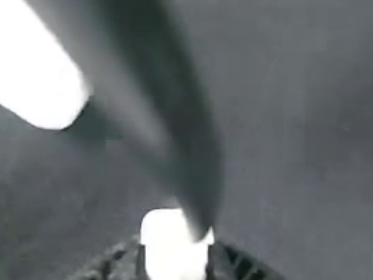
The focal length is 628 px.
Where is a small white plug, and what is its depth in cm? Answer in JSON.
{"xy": [175, 254], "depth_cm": 12.2}
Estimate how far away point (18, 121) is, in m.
0.202
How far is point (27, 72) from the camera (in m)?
0.183
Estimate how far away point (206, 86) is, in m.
0.201
